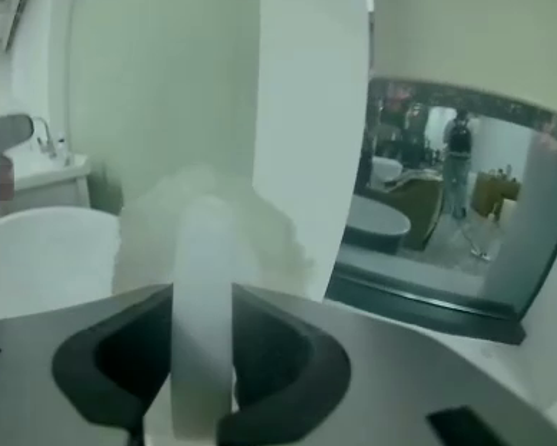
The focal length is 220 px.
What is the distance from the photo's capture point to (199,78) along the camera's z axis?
1.953 feet

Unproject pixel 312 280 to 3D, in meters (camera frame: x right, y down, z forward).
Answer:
(0.083, 0.136, 0.538)

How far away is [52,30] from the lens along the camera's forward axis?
1.847 feet

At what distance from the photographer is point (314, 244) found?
1.643 ft

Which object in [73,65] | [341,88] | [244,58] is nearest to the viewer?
[341,88]

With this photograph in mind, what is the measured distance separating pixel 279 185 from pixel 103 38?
1253 millimetres

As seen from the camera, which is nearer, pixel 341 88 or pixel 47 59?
pixel 341 88

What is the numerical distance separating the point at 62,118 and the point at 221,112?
4.601 ft

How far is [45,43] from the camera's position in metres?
0.581

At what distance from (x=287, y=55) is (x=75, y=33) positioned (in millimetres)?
1630

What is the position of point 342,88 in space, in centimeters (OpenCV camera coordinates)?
(12.9, -23.4, 35.3)

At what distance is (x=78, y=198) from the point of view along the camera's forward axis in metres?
0.769

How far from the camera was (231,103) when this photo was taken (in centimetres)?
60.6

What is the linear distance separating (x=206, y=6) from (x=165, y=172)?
67.5cm

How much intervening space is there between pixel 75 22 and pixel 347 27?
5.771 ft

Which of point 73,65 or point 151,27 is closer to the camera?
point 151,27

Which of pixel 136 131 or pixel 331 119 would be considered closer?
pixel 331 119

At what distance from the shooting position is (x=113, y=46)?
63.2cm

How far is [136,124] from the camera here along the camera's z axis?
0.771 meters

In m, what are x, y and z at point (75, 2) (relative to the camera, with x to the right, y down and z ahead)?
(-1.291, -1.482, 0.551)

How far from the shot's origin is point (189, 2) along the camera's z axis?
0.471m

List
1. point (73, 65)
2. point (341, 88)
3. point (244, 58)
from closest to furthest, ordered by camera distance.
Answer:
point (341, 88)
point (244, 58)
point (73, 65)

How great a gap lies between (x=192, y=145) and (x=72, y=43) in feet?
4.496
